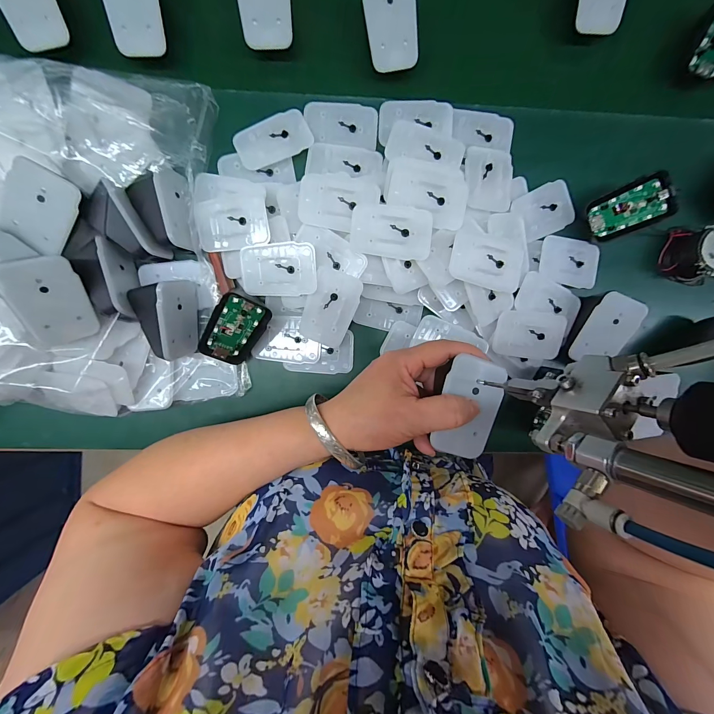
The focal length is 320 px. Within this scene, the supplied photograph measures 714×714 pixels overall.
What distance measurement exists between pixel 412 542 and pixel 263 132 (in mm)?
367

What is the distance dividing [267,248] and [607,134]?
1.195 feet

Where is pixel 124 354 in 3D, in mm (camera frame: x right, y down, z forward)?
(-217, -2, 296)

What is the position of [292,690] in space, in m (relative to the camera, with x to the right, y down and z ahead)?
(-0.029, 0.149, 0.142)

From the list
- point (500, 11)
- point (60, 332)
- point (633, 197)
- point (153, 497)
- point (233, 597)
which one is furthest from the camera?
point (500, 11)

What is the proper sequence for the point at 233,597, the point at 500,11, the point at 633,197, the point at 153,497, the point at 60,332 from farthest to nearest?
the point at 500,11
the point at 633,197
the point at 60,332
the point at 153,497
the point at 233,597

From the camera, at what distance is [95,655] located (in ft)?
0.504

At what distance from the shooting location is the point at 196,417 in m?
0.321

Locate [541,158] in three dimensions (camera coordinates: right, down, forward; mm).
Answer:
(185, -200, 319)

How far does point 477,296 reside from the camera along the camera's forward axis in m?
0.292

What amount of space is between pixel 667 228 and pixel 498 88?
25.3cm

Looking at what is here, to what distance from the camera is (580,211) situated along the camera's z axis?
1.044 feet

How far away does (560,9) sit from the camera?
1.099 ft

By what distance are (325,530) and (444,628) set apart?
85 millimetres

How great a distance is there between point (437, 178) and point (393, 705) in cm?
35.0

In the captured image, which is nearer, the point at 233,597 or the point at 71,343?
the point at 233,597

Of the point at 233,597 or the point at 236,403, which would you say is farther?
the point at 236,403

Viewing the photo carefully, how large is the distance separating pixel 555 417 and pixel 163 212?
0.318 m

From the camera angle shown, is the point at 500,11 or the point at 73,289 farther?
the point at 500,11

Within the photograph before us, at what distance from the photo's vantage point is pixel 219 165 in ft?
0.985

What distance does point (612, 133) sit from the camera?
1.070ft

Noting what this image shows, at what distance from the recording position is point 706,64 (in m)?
0.313

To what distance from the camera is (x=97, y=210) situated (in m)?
0.266
